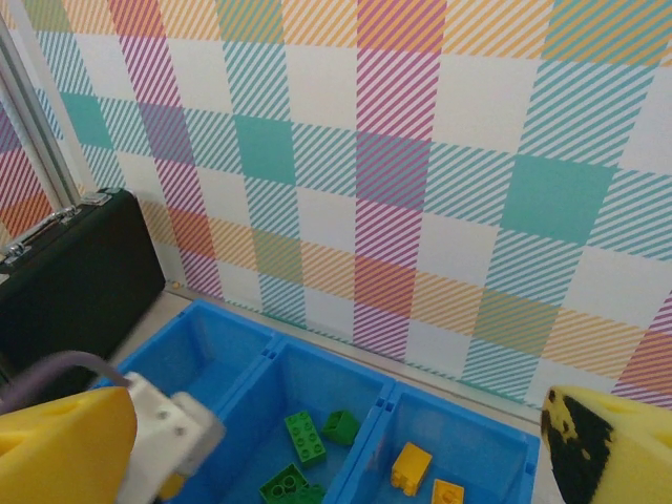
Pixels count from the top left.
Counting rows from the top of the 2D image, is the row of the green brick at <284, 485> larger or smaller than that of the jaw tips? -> Larger
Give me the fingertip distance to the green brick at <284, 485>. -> About 435 mm
